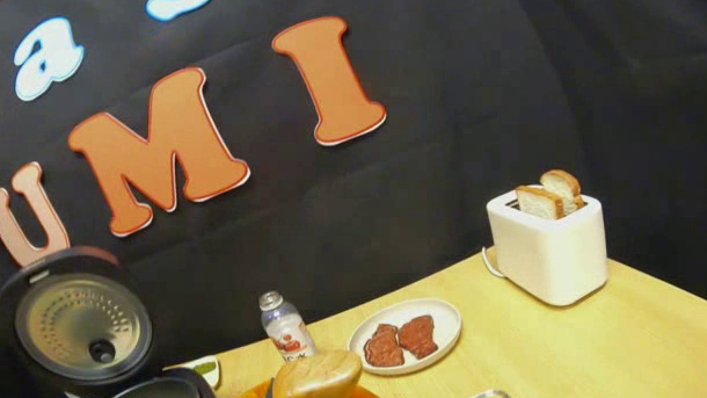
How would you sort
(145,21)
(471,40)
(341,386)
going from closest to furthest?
(341,386)
(145,21)
(471,40)

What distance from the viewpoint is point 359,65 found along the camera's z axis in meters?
0.764

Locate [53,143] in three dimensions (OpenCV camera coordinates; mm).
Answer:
(-705, -166, 656)

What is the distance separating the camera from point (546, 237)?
1.565 feet

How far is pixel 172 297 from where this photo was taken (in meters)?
0.773

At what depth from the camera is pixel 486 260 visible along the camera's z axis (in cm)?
77.1

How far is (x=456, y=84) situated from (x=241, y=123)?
19.60 inches

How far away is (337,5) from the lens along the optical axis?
28.89 inches

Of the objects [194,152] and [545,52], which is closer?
[194,152]

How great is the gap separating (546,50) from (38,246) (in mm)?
1460

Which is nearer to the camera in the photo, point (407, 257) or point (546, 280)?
point (546, 280)

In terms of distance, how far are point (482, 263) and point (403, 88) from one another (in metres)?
0.471

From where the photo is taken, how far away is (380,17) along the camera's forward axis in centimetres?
75.4

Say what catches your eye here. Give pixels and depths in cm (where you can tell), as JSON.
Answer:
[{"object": "wooden spoon", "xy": [314, 396], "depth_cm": 10.0}, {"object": "desk", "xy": [633, 370]}]

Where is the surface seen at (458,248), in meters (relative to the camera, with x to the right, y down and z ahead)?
(0.259, 0.134, 0.870)

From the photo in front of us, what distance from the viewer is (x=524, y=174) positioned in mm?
868

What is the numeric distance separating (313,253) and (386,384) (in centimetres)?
38.9

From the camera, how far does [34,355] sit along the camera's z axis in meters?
0.317
